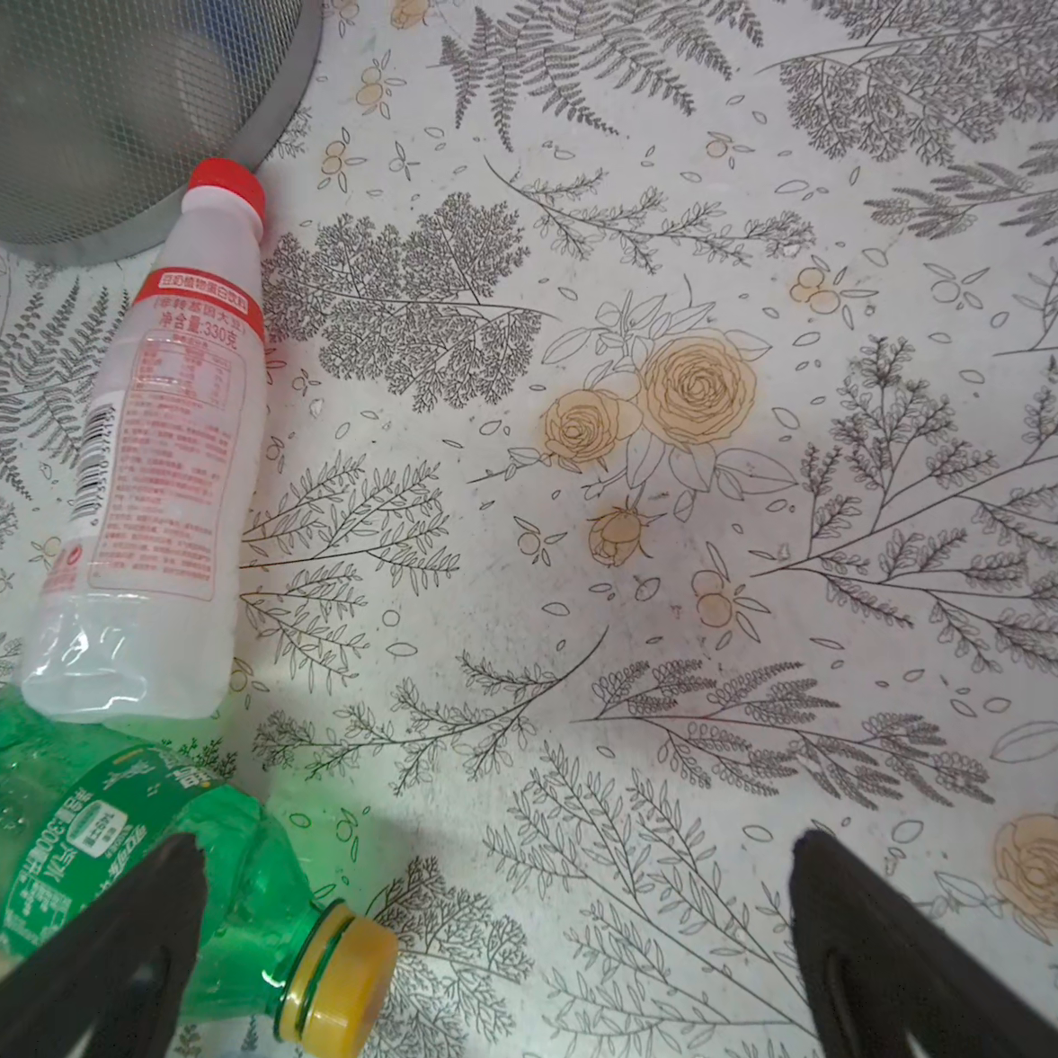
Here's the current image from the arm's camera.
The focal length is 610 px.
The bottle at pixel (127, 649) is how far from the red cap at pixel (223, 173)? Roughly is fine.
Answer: 18 cm
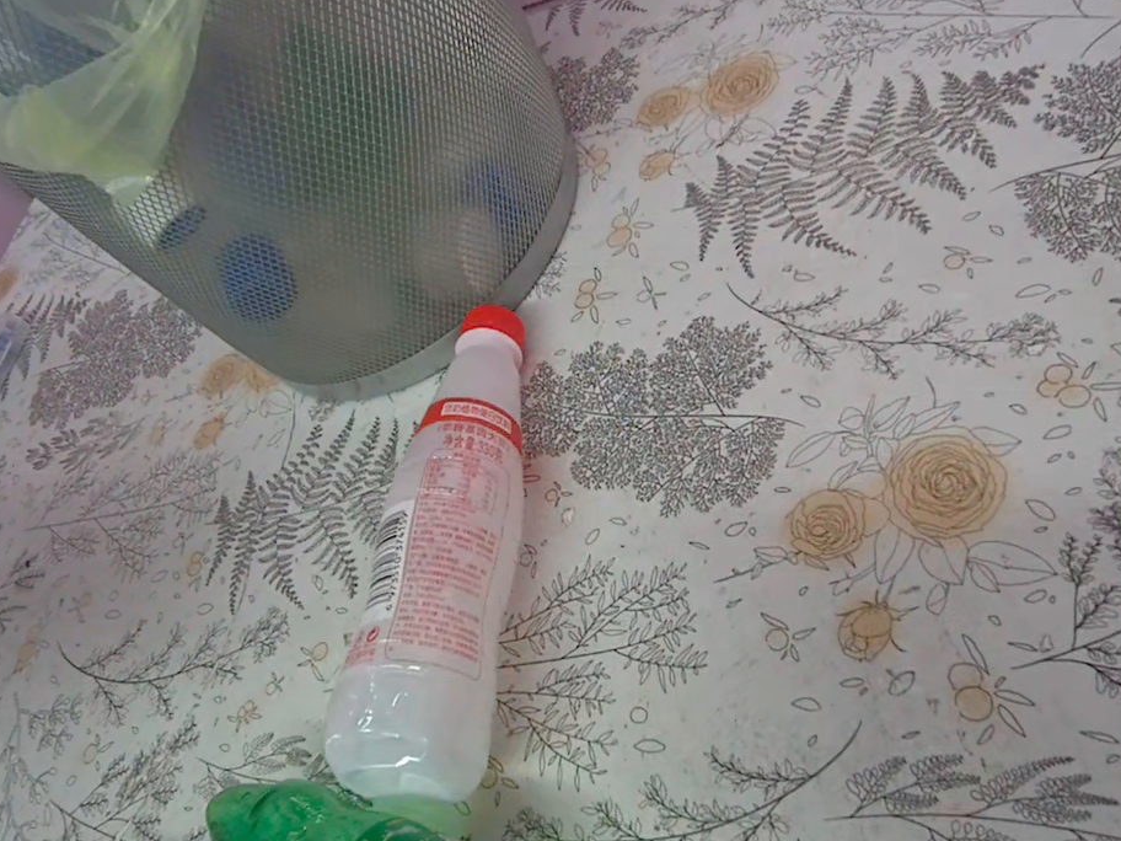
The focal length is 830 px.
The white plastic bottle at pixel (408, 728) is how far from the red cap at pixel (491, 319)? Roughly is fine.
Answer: 19 cm
